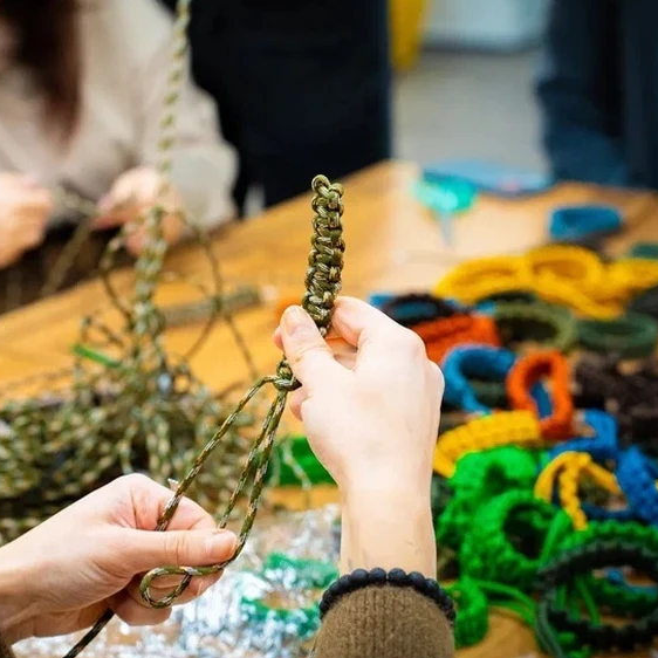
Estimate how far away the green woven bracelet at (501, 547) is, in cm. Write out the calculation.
Edge pixels: (530, 492), (481, 579)
Real size across the view ≈ 6.5 cm
Size in the image = √((530 - 481)² + (579 - 492)²) = 100 px
Focal length ≈ 1200 px
Depth = focal length · real size / size in the image = 1200 · 6.5 / 100 = 78.0 cm
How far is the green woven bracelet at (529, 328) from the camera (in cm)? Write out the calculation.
Edge pixels: (492, 316), (578, 324)
Real size across the view ≈ 8.0 cm
Size in the image = √((578 - 492)² + (324 - 316)²) = 86 px
Depth = focal length · real size / size in the image = 1200 · 8.0 / 86 = 111.6 cm
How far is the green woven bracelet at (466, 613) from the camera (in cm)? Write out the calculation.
Edge pixels: (462, 578), (475, 645)
Real size across the view ≈ 4.2 cm
Size in the image = √((475 - 462)² + (645 - 578)²) = 68 px
Depth = focal length · real size / size in the image = 1200 · 4.2 / 68 = 74.1 cm
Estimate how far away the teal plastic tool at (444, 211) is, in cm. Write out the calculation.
Edge pixels: (475, 186), (444, 243)
Real size across the view ≈ 7.8 cm
Size in the image = √((475 - 444)² + (243 - 186)²) = 65 px
Depth = focal length · real size / size in the image = 1200 · 7.8 / 65 = 144.0 cm
